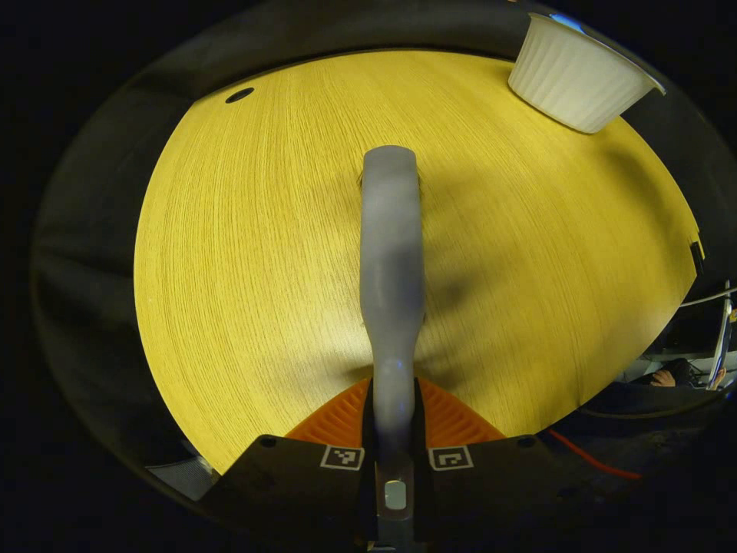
(1) What's the distance to pixel 331,368 from the camera position? [centimetres]
Solution: 16.2
(2) Tell me how far into the scene pixel 453,163 sits, measured from the camera. [centimetres]
Solution: 18.4
(3) Is pixel 462,434 nearer the camera than pixel 464,367 is?
Solution: Yes.
(4) What distance separates pixel 295,216 from the camera? [centimetres]
Solution: 18.0
(5) How far does pixel 295,216 sit from pixel 476,306? [centimetres]
Solution: 15.7
(6) Camera-to-pixel 476,306 range? [centimetres]
Solution: 16.5
(7) Tell me the distance between the camera and pixel 513,279. [centimetres]
Solution: 16.6
